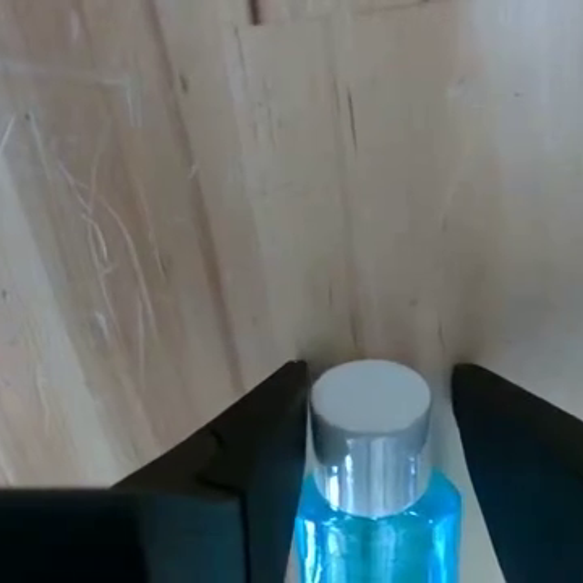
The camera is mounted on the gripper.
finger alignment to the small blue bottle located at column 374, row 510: left 3 millimeters; down 11 millimeters
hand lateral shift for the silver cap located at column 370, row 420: left 5 millimeters
